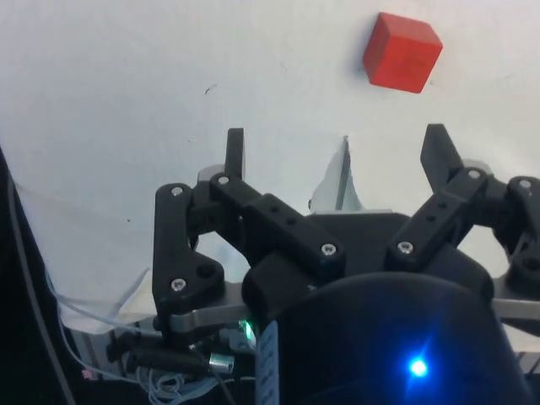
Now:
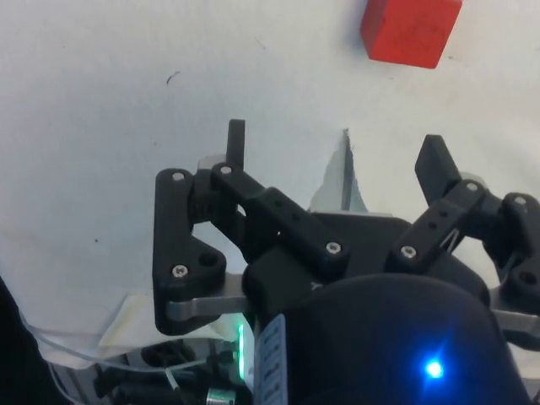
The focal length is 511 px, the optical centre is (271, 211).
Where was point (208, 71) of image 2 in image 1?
[240, 85]
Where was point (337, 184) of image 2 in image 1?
[335, 180]
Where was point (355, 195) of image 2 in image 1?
[350, 189]
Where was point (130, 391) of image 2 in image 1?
[142, 354]
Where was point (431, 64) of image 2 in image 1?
[417, 89]
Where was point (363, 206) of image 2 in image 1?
[355, 199]
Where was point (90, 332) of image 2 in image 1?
[111, 301]
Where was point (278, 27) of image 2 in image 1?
[298, 54]
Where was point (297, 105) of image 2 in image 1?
[308, 114]
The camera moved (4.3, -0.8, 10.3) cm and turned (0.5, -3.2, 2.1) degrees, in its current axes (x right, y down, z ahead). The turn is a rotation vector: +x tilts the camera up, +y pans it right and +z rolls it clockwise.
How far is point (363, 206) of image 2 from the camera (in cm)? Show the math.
In image 1: (355, 199)
Lens distortion: small
With the camera's turn undone = (355, 199) rotated by (-0.5, 3.2, -2.1) degrees = (384, 200)
Shift in x = 384 − 363 = 21 px
Pixels from centre = 384 − 271 = 113 px
Depth = (focal length × move right − pixels from centre × move ahead) ÷ shift = (511 × 4.3 − 113 × 10.3) ÷ 21 = (2197.3 − 1163.9) ÷ 21 = 1033.4 ÷ 21 = 49.2 cm
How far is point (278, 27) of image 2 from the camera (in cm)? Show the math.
In image 1: (298, 54)
Lens distortion: small
With the camera's turn undone = (298, 54) rotated by (-0.5, 3.2, -2.1) degrees = (321, 57)
Shift in x = 321 − 278 = 43 px
Pixels from centre = 321 − 271 = 50 px
Depth = (focal length × move right − pixels from centre × move ahead) ÷ shift = (511 × 4.3 − 50 × 10.3) ÷ 43 = (2197.3 − 515) ÷ 43 = 1682.3 ÷ 43 = 39.1 cm
